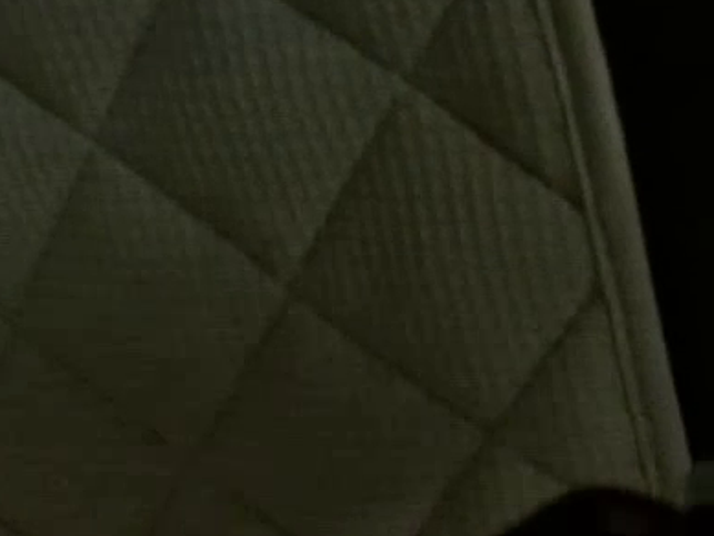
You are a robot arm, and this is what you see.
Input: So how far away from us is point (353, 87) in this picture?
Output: about 27.1 cm
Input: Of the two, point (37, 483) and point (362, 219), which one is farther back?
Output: point (37, 483)
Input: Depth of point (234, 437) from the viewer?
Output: about 31.3 cm
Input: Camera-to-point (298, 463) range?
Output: about 30.6 cm
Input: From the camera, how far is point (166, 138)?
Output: about 29.6 cm
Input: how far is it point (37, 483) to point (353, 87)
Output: about 14.1 cm
